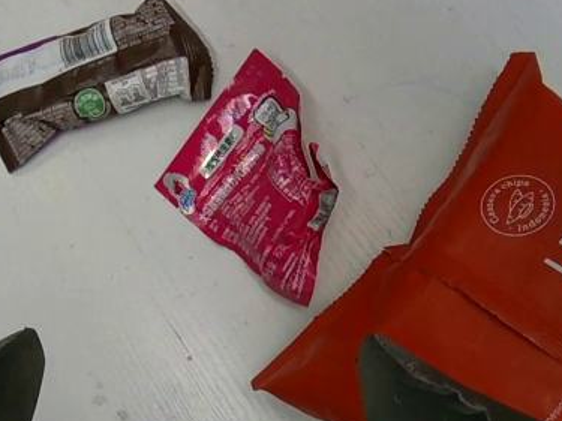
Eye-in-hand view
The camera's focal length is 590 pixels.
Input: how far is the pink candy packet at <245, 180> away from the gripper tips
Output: That's about 16.6 cm.
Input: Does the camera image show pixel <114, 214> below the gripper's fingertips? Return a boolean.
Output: False.
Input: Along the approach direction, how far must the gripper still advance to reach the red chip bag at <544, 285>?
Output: I'd say 5.2 cm.
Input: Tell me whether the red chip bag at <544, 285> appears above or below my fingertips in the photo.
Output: The red chip bag at <544, 285> appears above the fingertips in the photo.
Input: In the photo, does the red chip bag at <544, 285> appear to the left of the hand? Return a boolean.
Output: false
